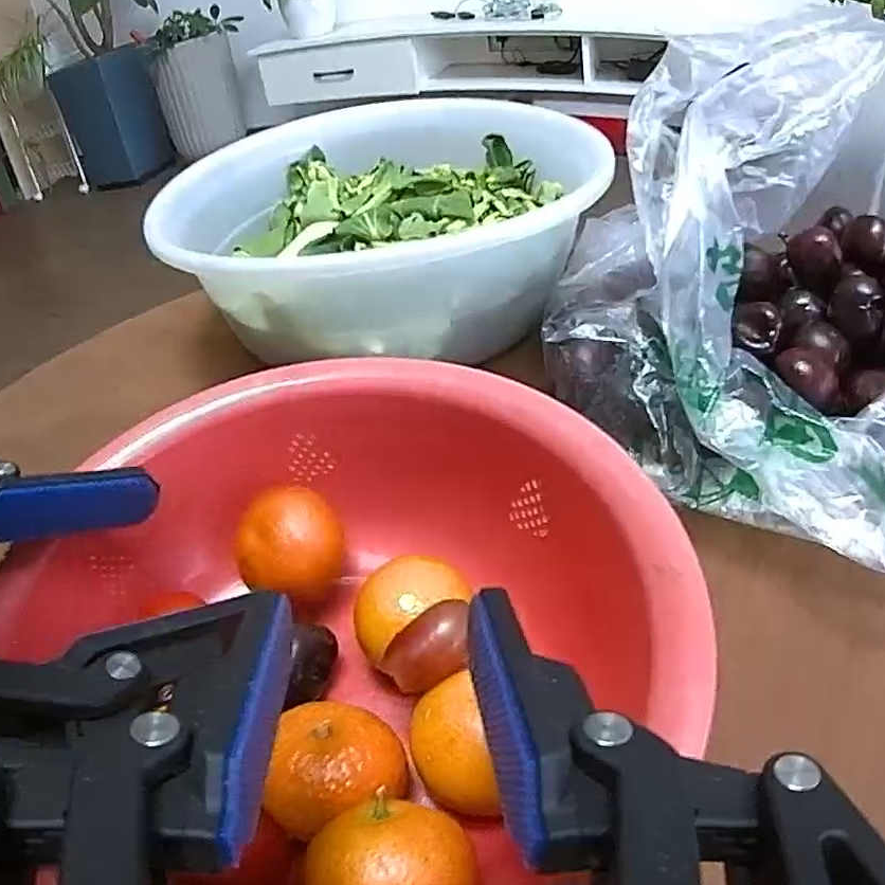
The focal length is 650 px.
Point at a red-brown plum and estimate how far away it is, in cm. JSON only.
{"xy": [428, 646], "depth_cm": 15.7}
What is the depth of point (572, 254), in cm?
27.2
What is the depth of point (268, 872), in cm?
13.1
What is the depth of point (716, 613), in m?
0.189
